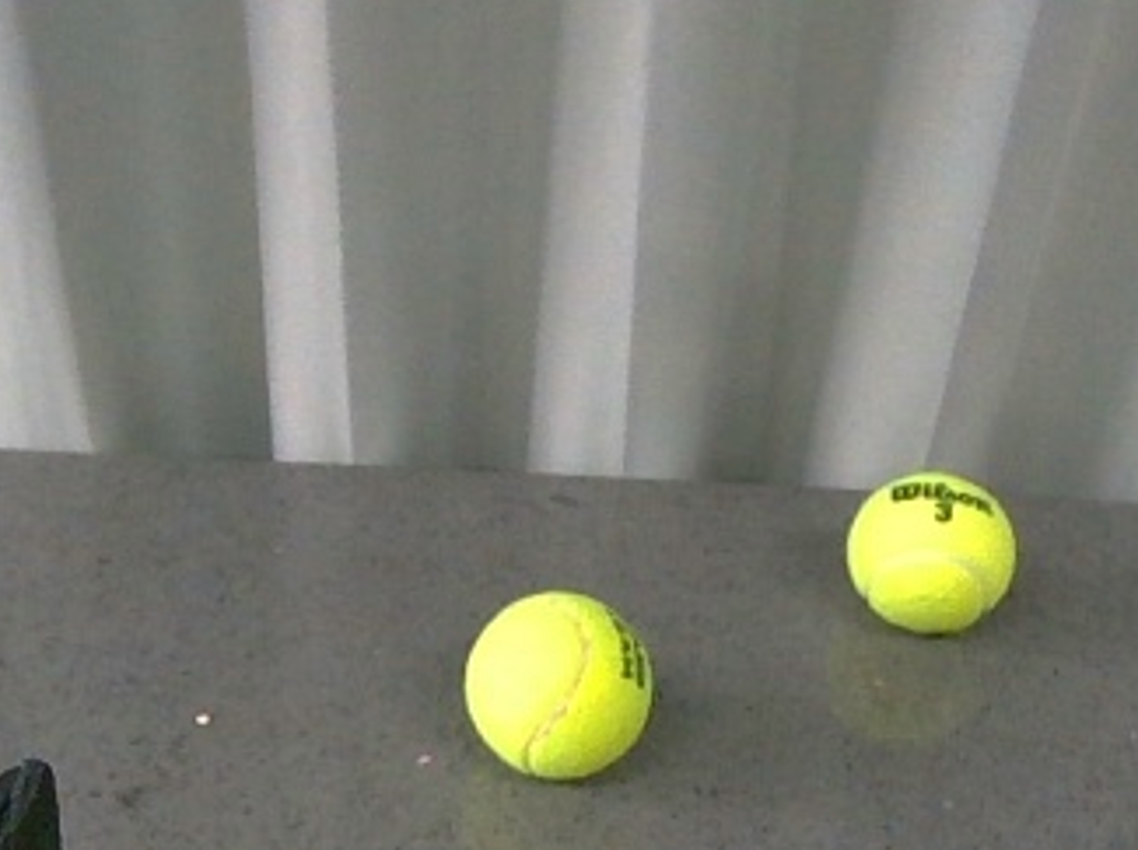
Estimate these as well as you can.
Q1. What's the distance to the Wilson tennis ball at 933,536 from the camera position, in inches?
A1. around 22.6 inches

